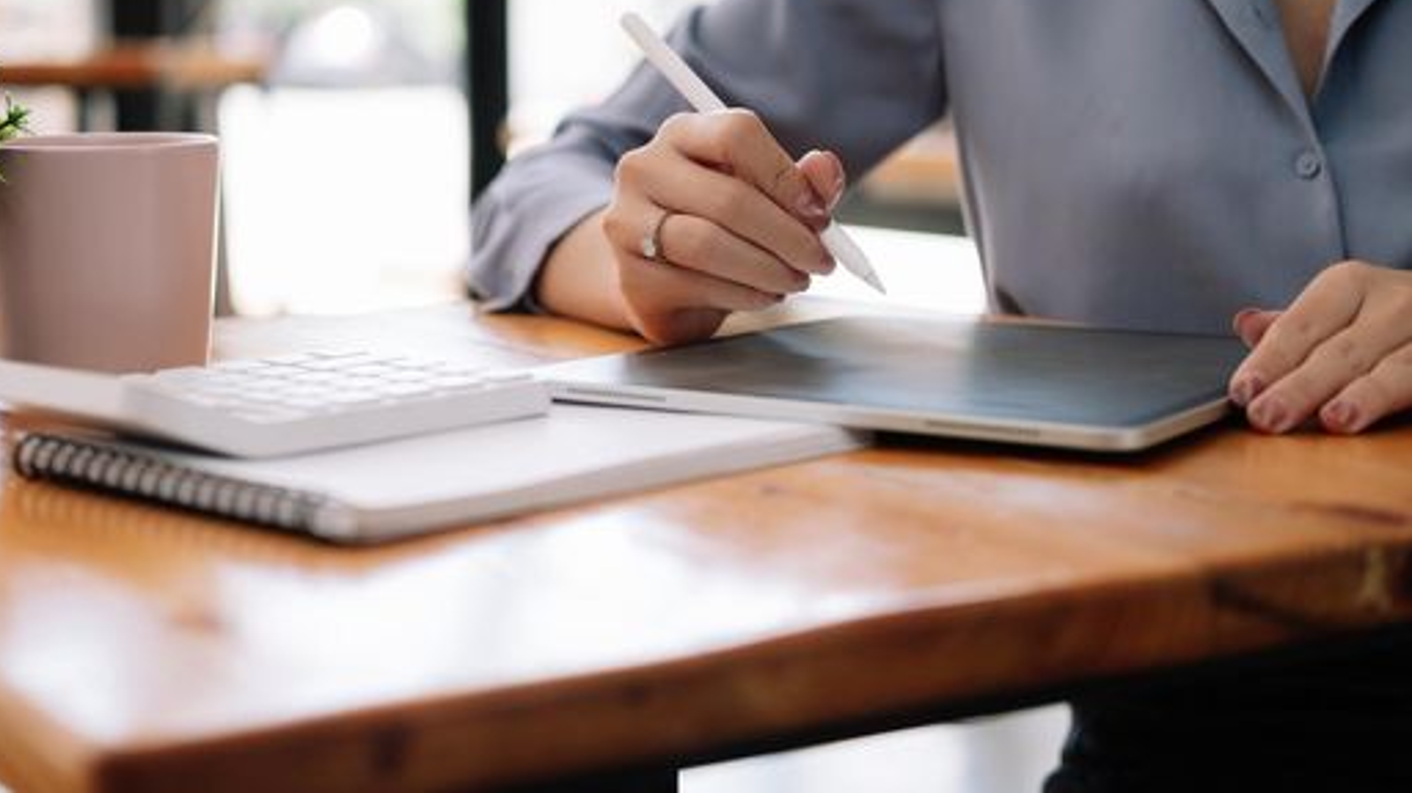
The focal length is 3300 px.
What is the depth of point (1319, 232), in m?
1.543
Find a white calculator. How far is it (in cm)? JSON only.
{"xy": [262, 400], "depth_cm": 117.7}
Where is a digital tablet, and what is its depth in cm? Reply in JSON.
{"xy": [931, 378], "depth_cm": 127.3}
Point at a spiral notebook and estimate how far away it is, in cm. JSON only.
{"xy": [436, 472], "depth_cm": 112.5}
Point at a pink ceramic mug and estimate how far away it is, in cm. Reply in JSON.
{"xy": [103, 251], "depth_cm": 133.6}
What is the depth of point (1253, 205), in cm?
156.4
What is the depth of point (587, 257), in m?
1.553
